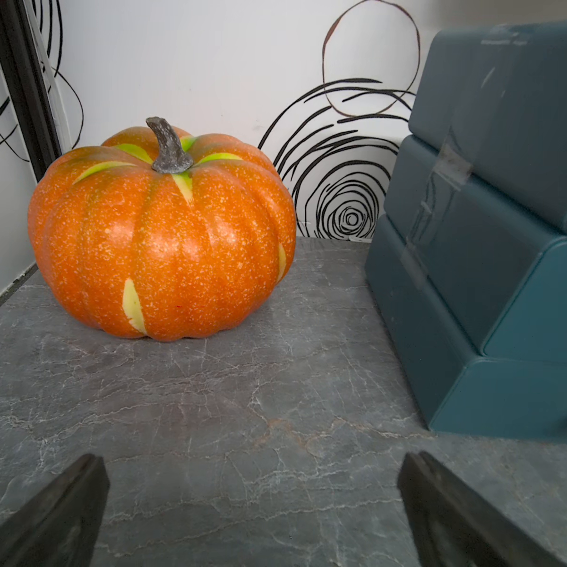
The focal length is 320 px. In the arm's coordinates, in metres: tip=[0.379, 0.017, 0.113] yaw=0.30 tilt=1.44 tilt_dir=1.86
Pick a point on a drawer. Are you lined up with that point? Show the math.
Drawer: at (477, 394)
Where the gripper would land if it went straight down: below the picture
Error right in the picture ≈ 0.152 m
Error up in the picture ≈ 0.082 m
Picture right, in the arm's axes = (cos(yaw), sin(yaw)) = (cos(0.30), sin(0.30)) = (0.955, 0.296)
Picture up, in the arm's axes = (-sin(yaw), cos(yaw)) = (-0.296, 0.955)
Move = error right · picture right + error up · picture up = 0.152 · (0.955, 0.296) + 0.082 · (-0.296, 0.955) = (0.121, 0.123) m
New position = tip + move = (0.379, 0.017) + (0.121, 0.123) = (0.500, 0.140) m
Length of the move = √(0.121² + 0.123²) = 0.173 m
Lined up (within 0.02 m)? 0.173 ≥ 0.02, so no
